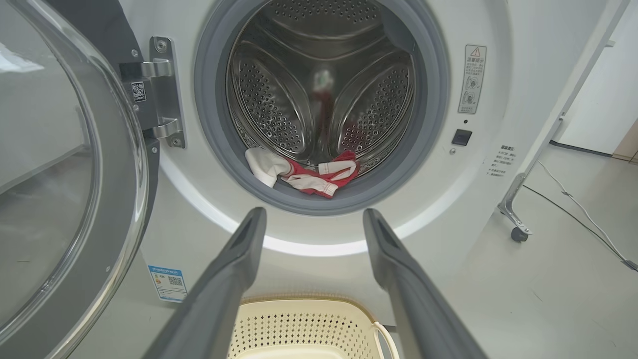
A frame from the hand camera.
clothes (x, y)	x=309, y=174
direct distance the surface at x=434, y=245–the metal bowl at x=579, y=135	Not visible.
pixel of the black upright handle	Not found.
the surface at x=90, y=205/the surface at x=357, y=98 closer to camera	The surface at x=90, y=205.
